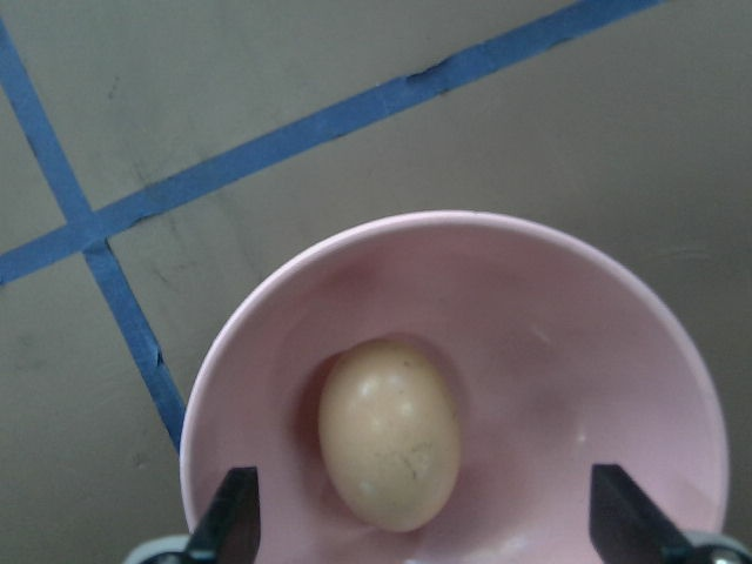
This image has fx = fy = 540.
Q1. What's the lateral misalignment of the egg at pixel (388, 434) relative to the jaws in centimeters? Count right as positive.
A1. -1.0

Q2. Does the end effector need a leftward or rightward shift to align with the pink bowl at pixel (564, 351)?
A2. right

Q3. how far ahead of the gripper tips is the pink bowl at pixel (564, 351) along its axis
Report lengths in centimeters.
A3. 0.6

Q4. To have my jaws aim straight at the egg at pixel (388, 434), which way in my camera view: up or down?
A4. up

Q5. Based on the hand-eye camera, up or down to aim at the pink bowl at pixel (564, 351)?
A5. up

